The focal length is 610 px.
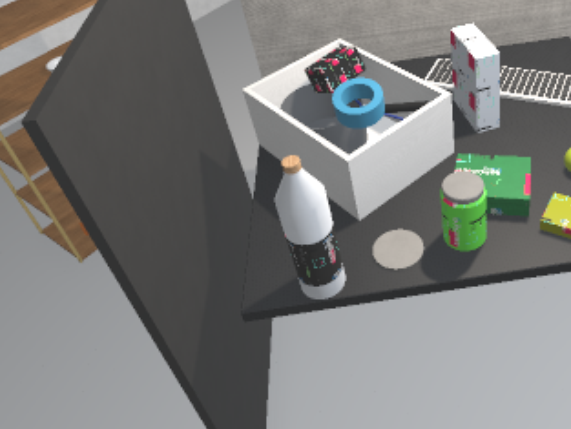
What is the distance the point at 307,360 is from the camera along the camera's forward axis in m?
2.074

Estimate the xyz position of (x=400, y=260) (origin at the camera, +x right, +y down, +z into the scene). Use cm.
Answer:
(22.7, 9.2, 121.1)

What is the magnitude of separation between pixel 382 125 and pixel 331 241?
525 millimetres

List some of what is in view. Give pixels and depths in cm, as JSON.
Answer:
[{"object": "coaster", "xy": [398, 249], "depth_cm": 123.1}, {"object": "box", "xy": [562, 216], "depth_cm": 115.7}, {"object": "bottle", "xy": [309, 230], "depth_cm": 106.6}]

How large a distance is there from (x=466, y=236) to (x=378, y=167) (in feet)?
0.779

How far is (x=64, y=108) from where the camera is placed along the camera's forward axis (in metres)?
0.979

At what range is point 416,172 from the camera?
135.4cm

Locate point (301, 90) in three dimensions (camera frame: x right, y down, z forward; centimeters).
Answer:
(3.9, -31.0, 152.3)

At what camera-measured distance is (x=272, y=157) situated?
1534 mm

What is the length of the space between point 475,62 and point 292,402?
1.206m

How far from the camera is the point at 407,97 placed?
1416mm

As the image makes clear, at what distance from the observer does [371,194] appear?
129.6 cm

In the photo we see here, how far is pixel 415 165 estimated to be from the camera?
4.384ft

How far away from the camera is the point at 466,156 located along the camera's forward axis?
1.310 metres

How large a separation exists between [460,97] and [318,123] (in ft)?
1.231

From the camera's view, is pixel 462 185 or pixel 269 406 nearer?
pixel 462 185
